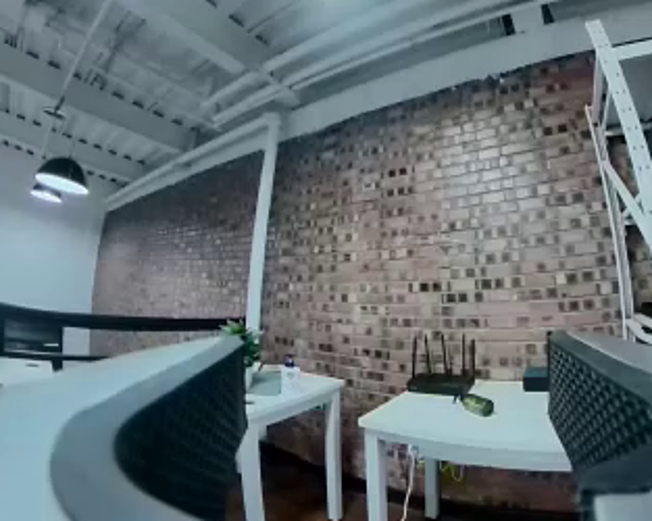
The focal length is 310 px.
Question: Length of the straight line joining the surface at (392, 192) and the spot located at (478, 405), in m?
Answer: 1.19 m

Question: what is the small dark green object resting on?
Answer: It's resting on a white table.

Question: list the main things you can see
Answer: I can see a brick wall, white tables, a black router, a green plant, hanging lamps, a white metal rack and mesh-backed chairs.

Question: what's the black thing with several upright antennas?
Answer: a wireless router

Question: I need to know: is the surface at (138, 136) nearer the camera than the surface at (301, 359) is? Write 1 for yes and 0 for no.
Answer: 0

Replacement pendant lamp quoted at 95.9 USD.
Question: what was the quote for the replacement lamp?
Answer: The replacement pendant lamp was quoted at 95.9 USD.

Question: From the camera's viewpoint, is the spot located at (478, 405) closer in than the surface at (326, 190)? Write 1 for yes and 0 for no.
Answer: 1

